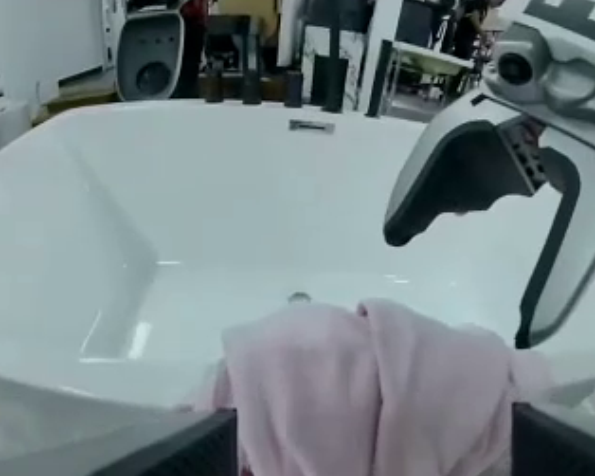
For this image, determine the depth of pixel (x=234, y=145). approx. 75.9 cm
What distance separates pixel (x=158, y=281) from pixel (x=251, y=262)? approx. 29.2 cm
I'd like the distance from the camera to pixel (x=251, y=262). approx. 90.4 cm
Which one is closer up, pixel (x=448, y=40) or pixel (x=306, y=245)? pixel (x=306, y=245)
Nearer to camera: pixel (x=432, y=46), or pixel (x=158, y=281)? pixel (x=158, y=281)
